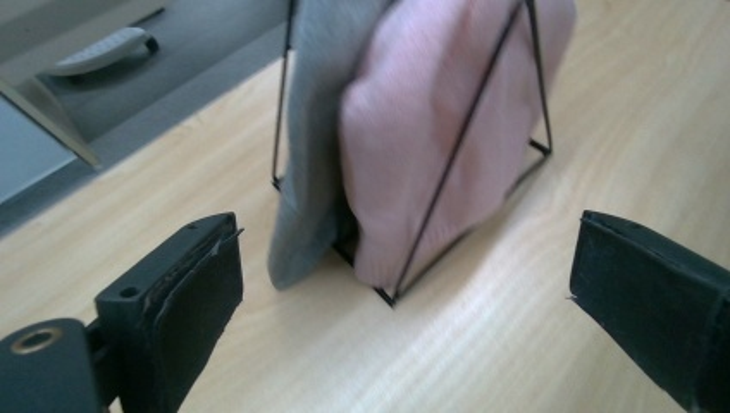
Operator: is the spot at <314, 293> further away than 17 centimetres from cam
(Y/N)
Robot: Y
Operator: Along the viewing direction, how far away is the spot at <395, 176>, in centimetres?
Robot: Its depth is about 17.8 centimetres.
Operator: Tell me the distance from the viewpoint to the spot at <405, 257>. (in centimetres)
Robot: It's roughly 23.8 centimetres from the lens.
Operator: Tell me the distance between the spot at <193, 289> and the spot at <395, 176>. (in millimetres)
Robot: roughly 121 millimetres
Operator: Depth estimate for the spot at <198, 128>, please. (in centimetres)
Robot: I'd say 40.2 centimetres.
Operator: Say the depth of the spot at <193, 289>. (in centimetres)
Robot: That's 7.2 centimetres.
